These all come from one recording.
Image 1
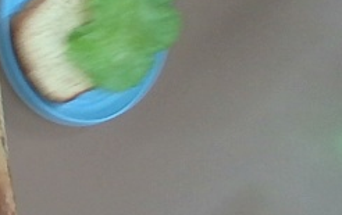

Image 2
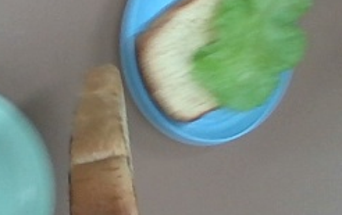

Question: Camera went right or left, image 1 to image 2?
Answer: left

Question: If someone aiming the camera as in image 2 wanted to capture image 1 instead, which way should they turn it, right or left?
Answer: right

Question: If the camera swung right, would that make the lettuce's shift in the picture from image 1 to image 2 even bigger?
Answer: no

